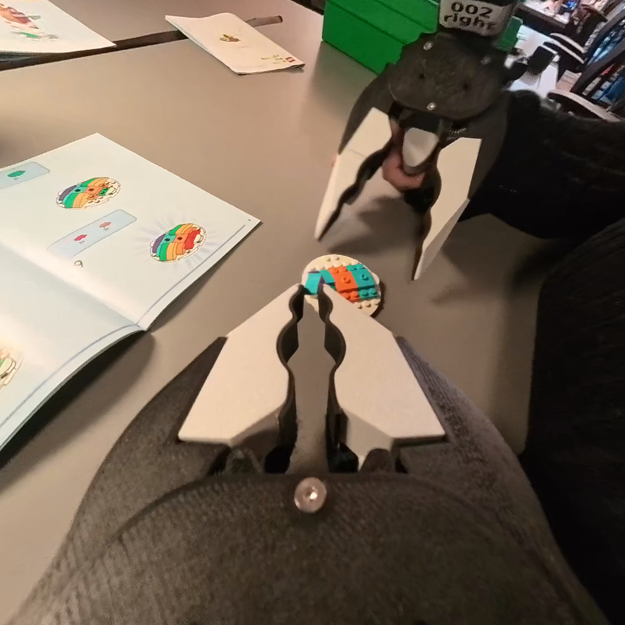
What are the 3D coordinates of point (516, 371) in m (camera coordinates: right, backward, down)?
(0.158, -0.205, 0.046)

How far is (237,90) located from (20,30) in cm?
22.9

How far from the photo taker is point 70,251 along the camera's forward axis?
0.174 meters

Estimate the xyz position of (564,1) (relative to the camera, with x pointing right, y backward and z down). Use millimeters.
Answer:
(2322, -2449, -2868)

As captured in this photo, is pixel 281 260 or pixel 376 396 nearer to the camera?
pixel 376 396

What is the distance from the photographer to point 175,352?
0.160 metres

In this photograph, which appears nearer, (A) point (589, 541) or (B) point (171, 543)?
(B) point (171, 543)

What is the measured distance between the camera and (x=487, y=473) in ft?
0.187

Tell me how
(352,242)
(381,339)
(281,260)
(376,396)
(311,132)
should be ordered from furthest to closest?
(311,132)
(352,242)
(281,260)
(381,339)
(376,396)

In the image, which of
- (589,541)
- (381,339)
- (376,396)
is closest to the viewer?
(376,396)

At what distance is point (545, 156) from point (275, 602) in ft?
1.217

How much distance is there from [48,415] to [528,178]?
420 millimetres

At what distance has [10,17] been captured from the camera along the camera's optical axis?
30.2 centimetres

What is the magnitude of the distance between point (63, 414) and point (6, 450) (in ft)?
0.074

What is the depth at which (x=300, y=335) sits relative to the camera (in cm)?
18.3

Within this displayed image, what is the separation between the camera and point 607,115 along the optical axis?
0.824 m

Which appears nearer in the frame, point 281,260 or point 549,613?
point 549,613

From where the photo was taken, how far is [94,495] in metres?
0.054

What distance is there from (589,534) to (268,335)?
0.172 m

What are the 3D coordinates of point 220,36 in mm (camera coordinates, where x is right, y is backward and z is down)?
(-138, -404, -417)

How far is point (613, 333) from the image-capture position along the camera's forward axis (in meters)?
0.134

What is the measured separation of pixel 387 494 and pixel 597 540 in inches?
5.80

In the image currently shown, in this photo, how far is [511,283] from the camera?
259 mm
